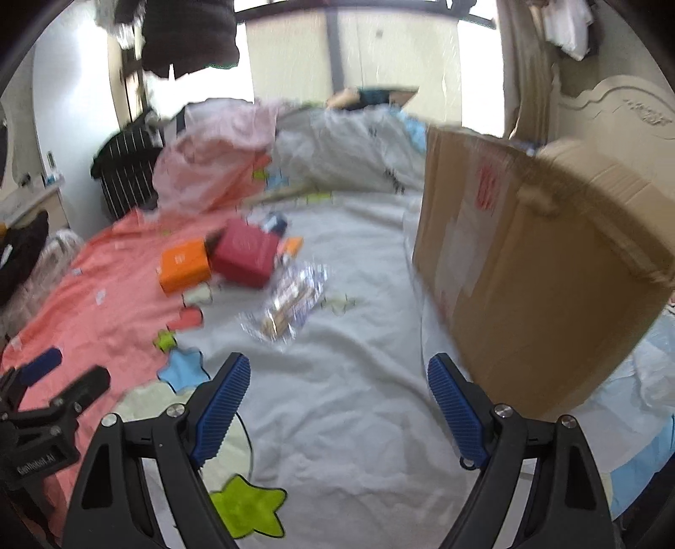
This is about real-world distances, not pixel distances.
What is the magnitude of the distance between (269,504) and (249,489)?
0.73 inches

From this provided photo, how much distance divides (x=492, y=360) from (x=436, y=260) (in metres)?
0.105

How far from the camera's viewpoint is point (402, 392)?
0.187m

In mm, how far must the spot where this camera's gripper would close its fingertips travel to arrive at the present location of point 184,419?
82

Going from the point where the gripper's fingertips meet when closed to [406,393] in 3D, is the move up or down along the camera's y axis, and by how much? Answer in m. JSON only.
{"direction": "down", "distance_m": 0.045}

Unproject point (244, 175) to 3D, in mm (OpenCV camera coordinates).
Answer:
(-213, -256, 520)

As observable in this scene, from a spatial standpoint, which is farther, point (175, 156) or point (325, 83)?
point (325, 83)

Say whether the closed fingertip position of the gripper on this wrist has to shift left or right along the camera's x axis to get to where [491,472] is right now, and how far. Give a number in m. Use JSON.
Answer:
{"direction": "right", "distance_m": 0.037}

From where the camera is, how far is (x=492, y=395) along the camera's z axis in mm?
145

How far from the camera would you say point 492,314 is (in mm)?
142

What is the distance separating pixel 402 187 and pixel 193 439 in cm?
54.3

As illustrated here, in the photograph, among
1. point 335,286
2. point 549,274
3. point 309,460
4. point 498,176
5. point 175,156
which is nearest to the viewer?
point 549,274

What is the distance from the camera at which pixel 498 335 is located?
0.137 m

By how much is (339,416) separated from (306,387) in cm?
3.8

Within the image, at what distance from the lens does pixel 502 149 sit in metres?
0.104

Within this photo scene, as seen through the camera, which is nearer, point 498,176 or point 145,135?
point 498,176

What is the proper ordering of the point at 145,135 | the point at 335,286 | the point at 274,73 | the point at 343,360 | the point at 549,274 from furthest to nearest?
the point at 274,73, the point at 145,135, the point at 335,286, the point at 343,360, the point at 549,274

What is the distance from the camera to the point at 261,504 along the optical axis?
12.7 centimetres

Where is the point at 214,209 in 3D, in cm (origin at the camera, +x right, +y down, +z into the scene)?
(-27.7, -17.8, 51.7)

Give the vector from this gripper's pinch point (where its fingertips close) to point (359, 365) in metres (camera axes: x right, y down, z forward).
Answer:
(0.017, 0.028, 0.082)

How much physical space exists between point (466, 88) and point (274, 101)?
1187 millimetres

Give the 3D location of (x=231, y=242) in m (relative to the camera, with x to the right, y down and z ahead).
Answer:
(-0.123, -0.054, 0.278)

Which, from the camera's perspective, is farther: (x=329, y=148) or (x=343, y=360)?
(x=329, y=148)

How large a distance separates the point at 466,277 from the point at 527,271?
64 millimetres

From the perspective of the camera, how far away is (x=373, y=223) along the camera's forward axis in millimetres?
399

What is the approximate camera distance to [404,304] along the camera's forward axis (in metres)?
0.258

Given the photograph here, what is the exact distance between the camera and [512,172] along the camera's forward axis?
0.333ft
